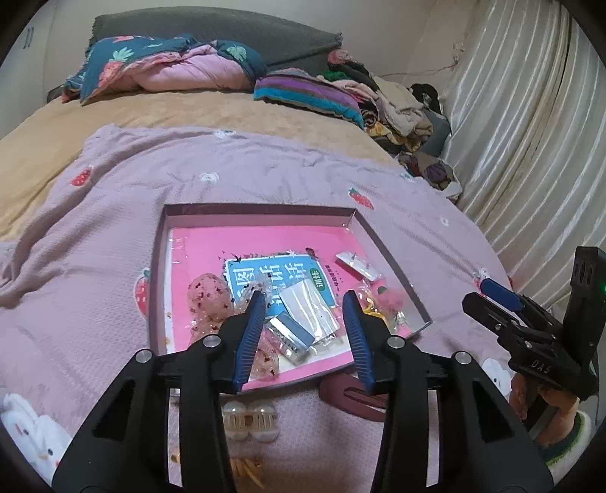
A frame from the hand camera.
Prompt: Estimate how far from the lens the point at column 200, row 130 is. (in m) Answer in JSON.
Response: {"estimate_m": 0.499}

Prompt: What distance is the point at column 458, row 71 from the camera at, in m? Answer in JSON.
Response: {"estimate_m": 1.257}

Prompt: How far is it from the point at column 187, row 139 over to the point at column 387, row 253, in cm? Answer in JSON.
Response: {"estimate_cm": 47.3}

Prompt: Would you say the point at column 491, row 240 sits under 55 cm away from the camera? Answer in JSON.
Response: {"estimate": false}

